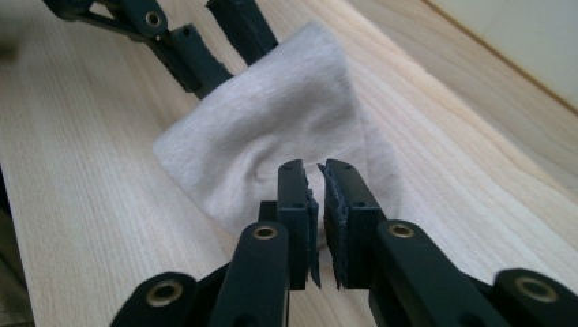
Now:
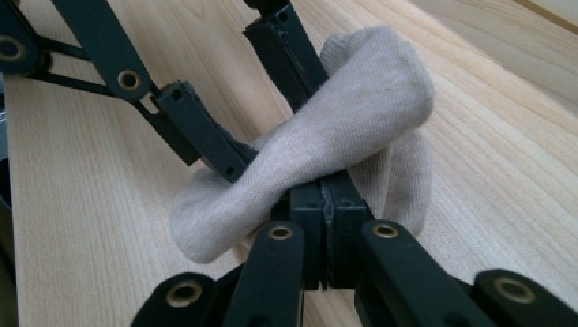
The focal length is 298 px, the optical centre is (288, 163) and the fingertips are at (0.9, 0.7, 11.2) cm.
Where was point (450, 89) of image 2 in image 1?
[384, 87]
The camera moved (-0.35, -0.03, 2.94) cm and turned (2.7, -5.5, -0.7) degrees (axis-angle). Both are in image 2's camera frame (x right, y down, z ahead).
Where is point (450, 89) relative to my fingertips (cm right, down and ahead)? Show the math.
Match in image 1: (384, 87)
Lens distortion: small
With the camera's turn undone = (384, 87) rotated by (-2.7, 5.5, 0.7) degrees = (416, 101)
Parallax in x = 416 - 450 = -34 px
Pixels from centre = 416 - 288 = 128 px
Depth = (focal length * move right - pixels from centre * move ahead) / parallax = (298 * (-0.35) - 128 * 2.94) / (-34) = (-104.3 - 376.32) / (-34) = -480.62 / (-34) = 14.1 cm
Right of the camera = (x - centre x) * depth / focal length = (450 - 288) * 14.1 / 298 = 7.7 cm
Down from the camera = (y - centre y) * depth / focal length = (89 - 163) * 14.1 / 298 = -3.5 cm
From the fingertips = (right, down, depth) - fingertips = (7.7, -3.5, 14.1) - (0.9, 0.7, 11.2) = (6.8, -4.2, 2.9) cm
Would closing now pinch that exact spot? no
